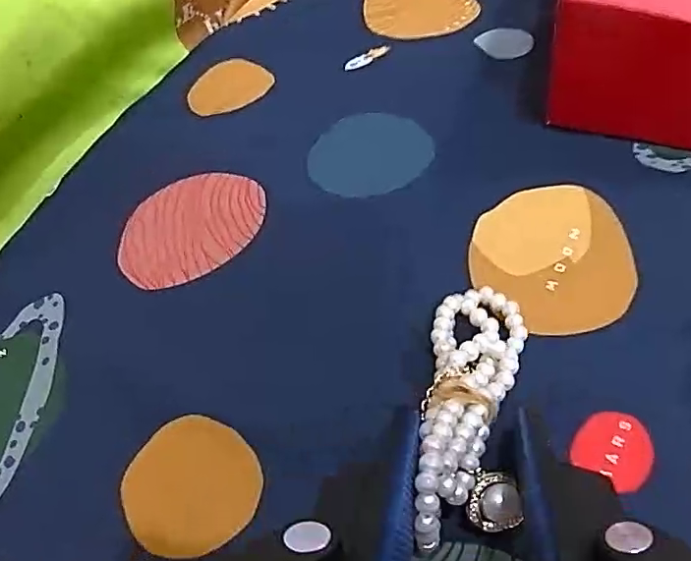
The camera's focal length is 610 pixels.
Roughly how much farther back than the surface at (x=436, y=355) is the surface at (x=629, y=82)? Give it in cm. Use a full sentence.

Behind the surface at (x=436, y=355), at a greater camera distance, sits the surface at (x=629, y=82), by 2 cm.

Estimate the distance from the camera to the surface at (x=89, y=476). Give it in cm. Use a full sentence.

The distance from the camera to the surface at (x=89, y=476) is 14 cm.

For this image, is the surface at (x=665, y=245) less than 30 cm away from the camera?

yes

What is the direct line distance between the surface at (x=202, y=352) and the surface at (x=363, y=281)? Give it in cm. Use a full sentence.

distance from the surface at (x=202, y=352) to the surface at (x=363, y=281) is roughly 5 cm

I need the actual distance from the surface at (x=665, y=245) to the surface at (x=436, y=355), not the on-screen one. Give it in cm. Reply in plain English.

Straight-line distance, the surface at (x=665, y=245) to the surface at (x=436, y=355): 8 cm.

